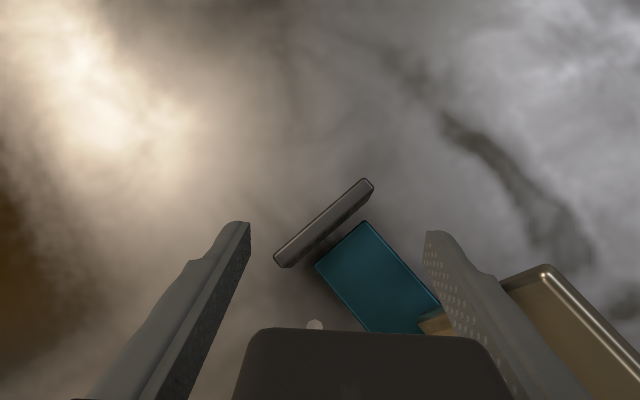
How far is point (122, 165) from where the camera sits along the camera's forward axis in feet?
0.682

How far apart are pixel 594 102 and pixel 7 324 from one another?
13.48 inches

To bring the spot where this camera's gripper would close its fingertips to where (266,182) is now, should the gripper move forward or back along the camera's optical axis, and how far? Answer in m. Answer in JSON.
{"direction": "forward", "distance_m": 0.036}

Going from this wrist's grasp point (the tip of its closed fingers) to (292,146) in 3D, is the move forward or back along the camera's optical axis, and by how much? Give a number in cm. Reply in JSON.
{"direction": "forward", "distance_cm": 3.9}

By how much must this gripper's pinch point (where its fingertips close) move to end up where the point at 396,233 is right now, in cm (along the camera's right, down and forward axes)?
(3.3, -0.1, 2.9)

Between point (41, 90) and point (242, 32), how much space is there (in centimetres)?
12.4

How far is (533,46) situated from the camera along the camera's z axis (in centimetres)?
21.3

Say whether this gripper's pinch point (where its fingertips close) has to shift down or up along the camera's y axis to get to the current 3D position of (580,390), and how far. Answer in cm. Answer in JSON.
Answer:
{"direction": "down", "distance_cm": 2.3}

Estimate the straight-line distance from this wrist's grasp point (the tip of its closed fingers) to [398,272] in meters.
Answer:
0.033

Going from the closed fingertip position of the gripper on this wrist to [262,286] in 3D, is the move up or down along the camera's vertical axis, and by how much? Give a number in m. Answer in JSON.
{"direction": "down", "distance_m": 0.026}

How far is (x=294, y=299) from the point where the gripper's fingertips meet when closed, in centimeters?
4.6

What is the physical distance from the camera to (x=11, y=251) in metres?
0.201

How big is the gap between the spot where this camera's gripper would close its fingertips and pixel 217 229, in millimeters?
72

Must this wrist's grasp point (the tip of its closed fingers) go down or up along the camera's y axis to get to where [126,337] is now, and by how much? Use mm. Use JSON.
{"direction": "down", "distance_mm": 52}

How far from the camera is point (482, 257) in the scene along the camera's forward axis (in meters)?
0.193

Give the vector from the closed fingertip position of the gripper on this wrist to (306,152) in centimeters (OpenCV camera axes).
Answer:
(-1.5, -4.6, 3.8)

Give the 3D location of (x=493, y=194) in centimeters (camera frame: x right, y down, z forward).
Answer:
(9.4, -0.3, 19.8)

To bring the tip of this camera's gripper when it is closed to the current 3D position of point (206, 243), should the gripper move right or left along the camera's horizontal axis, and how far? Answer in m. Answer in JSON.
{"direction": "left", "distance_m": 0.069}

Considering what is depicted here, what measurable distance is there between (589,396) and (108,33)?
27.6 centimetres

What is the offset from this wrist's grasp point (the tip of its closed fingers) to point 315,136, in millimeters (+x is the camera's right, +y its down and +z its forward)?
(-10, -55, 40)
